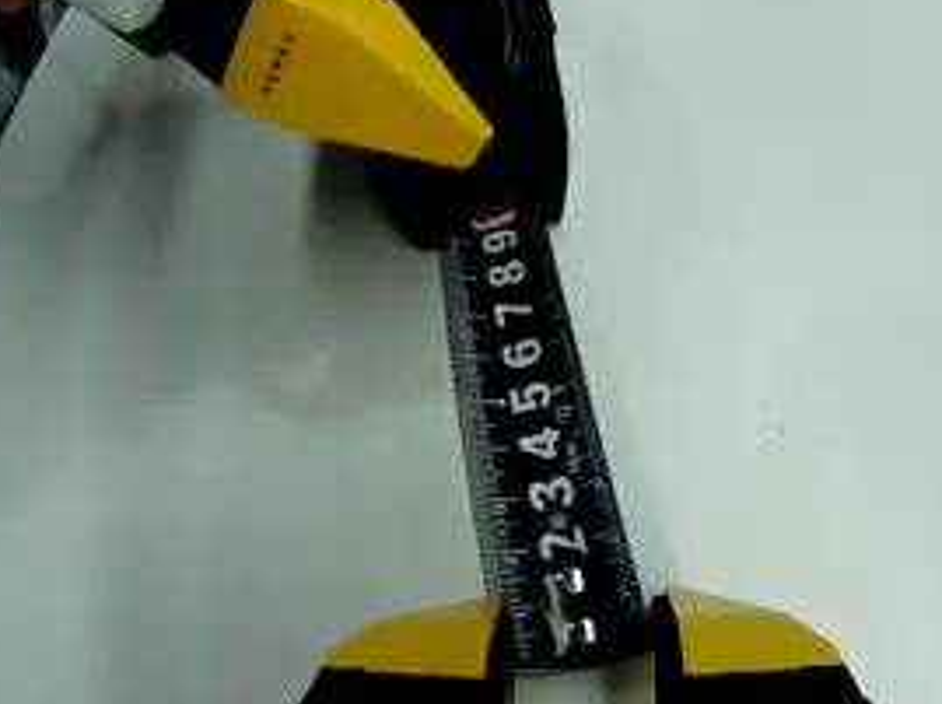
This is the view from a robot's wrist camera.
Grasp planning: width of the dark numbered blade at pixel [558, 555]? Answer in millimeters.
24 millimeters

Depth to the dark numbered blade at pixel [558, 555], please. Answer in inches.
4.6 inches

